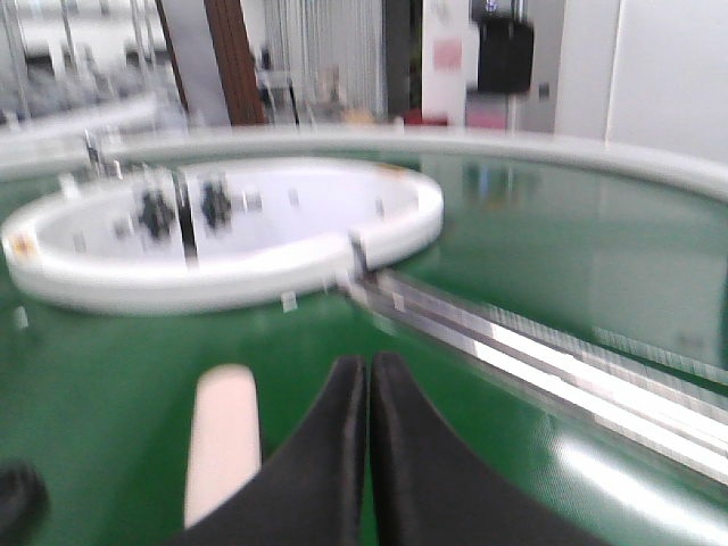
How far away does the spot at 600,464 sit from the point where this was shot?
36.8 centimetres
Tell me the distance between the camera and the spot at 250,381.
37.6 centimetres
How far apart, point to point, are the spot at 490,447 and the spot at 36,150?
135.4 centimetres
